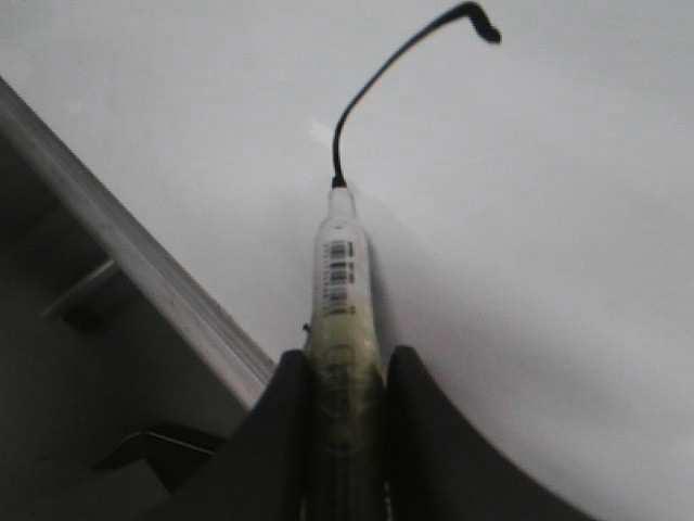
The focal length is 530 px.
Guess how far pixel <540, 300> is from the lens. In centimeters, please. Looks like 13.3 cm.
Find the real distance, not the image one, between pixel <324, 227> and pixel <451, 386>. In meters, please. Around 0.057 m.
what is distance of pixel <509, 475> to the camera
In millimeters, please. 70 mm, roughly.
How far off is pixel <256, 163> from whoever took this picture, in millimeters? Its depth is about 168 mm.
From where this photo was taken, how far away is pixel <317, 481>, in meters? Maybe 0.093 m.
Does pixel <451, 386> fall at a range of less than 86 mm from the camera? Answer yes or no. no
